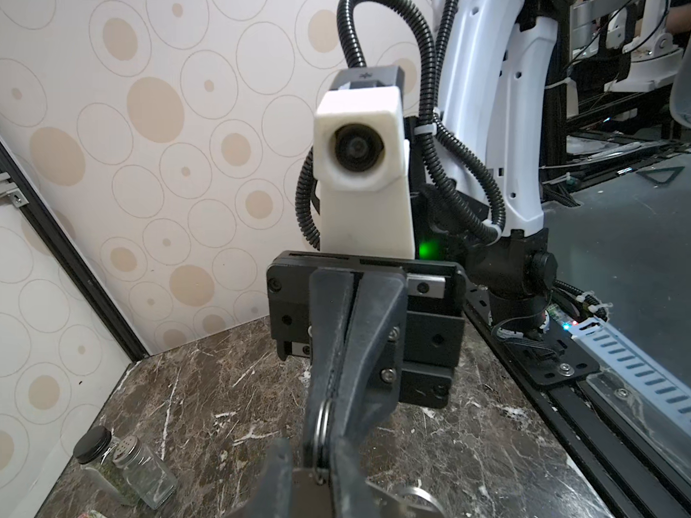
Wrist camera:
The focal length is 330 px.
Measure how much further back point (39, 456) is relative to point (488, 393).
about 8 cm
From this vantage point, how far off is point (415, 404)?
about 17 cm
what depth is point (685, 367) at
about 37 cm
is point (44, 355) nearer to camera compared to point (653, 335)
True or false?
false
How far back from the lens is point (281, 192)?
about 67 cm
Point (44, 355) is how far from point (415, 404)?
about 72 cm
